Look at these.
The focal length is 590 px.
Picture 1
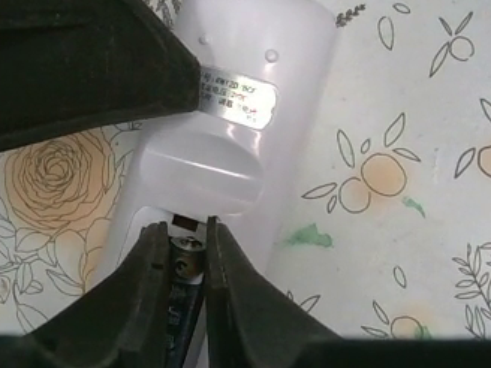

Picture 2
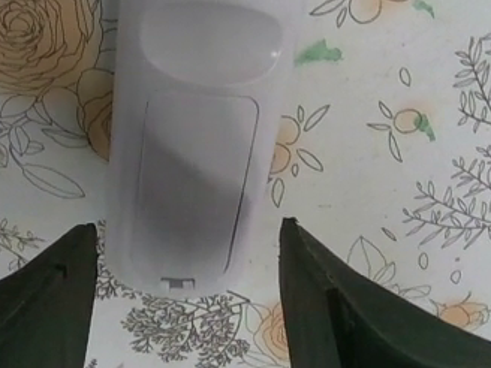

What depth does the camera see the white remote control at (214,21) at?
131mm
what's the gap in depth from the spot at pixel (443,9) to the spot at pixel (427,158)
26mm
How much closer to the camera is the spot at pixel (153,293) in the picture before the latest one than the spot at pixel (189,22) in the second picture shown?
32mm
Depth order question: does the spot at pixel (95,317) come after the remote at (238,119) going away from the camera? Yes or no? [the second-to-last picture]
no
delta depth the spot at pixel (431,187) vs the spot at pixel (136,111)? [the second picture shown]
47mm
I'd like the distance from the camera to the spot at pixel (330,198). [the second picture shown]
190mm
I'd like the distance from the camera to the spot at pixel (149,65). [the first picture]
131mm
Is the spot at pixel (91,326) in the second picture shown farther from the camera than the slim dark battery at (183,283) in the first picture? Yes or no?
yes
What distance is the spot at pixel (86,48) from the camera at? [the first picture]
119mm
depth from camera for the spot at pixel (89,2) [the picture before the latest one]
117mm
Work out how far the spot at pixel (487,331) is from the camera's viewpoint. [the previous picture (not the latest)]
162mm
